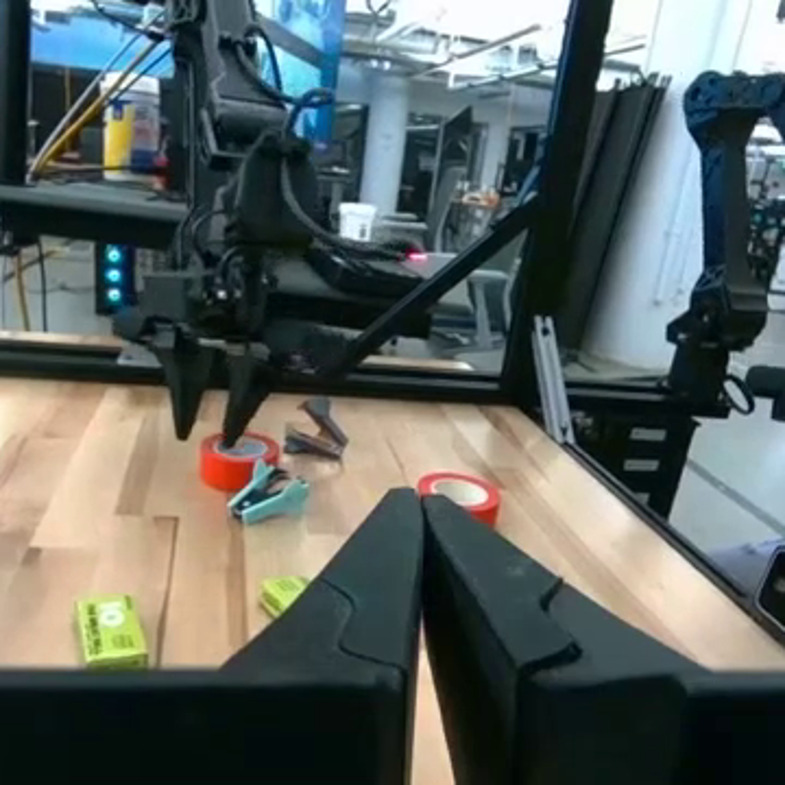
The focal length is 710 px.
Question: Checking alignment with the small yellow-green box @ (110,622): does the arm go left or right?
Answer: left

Question: How far must you still advance to be level with the small yellow-green box @ (110,622)? I need it in mm. Roughly is fine. Number only.
Answer: 201

Question: In this camera frame, is the small yellow-green box @ (110,622) above or below where the gripper is pointing, i.e. should it move up or down?
Answer: down

